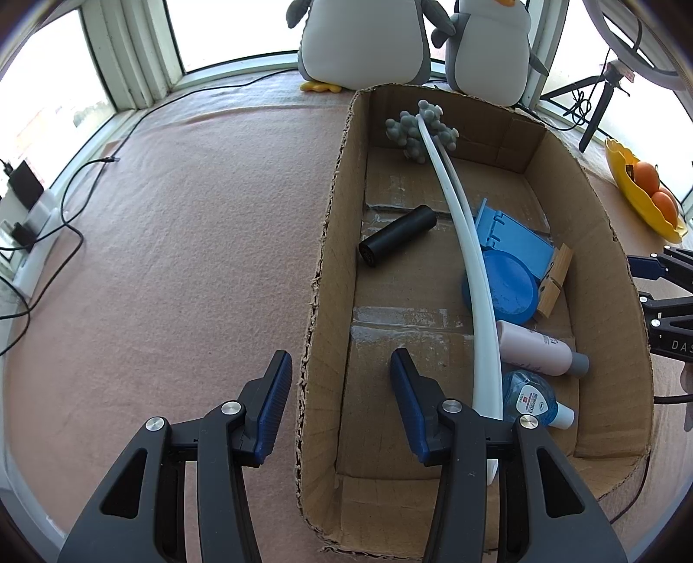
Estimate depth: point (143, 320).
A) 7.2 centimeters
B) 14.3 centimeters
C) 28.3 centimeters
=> B) 14.3 centimeters
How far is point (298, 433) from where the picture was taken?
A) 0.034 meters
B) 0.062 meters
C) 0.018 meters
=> B) 0.062 meters
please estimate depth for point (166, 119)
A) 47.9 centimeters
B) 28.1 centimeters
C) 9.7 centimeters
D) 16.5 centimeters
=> B) 28.1 centimeters
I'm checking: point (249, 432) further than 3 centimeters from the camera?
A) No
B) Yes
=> B) Yes
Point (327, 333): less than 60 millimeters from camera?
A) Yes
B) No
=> B) No
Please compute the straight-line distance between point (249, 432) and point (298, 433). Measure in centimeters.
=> 1.8 centimeters
